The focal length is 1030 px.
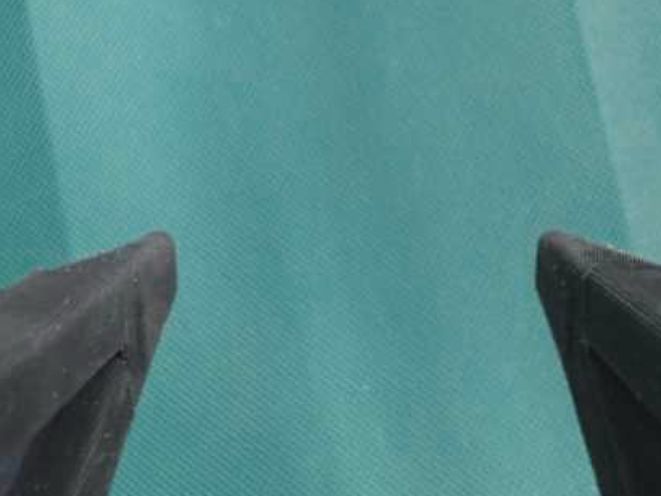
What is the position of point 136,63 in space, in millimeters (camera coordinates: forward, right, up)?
(247, -47, 45)

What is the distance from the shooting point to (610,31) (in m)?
0.24

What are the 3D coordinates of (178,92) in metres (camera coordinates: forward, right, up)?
(0.245, -0.037, 0.037)

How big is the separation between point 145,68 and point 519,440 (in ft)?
0.41

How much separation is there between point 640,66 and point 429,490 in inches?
4.27

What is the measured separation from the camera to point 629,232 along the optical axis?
233 millimetres

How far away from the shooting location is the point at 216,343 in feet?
0.78

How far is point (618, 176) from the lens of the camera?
9.24 inches

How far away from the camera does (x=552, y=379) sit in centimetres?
23.1

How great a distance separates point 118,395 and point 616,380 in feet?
0.23

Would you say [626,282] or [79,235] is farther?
[79,235]

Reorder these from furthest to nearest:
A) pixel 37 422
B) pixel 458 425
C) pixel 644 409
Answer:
pixel 458 425, pixel 644 409, pixel 37 422

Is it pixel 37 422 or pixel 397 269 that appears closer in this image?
pixel 37 422

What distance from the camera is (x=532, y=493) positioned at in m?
0.23

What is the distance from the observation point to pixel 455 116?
23.9 centimetres

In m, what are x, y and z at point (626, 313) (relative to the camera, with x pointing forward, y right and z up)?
(0.124, 0.036, -0.008)

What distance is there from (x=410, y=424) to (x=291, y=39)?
0.10 metres

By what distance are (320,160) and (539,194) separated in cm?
5.1

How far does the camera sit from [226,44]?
0.25 m

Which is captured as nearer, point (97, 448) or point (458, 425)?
point (97, 448)

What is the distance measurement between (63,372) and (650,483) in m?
0.07

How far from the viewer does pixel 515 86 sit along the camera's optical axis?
0.785ft

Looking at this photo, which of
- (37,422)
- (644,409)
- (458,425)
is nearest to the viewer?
(37,422)
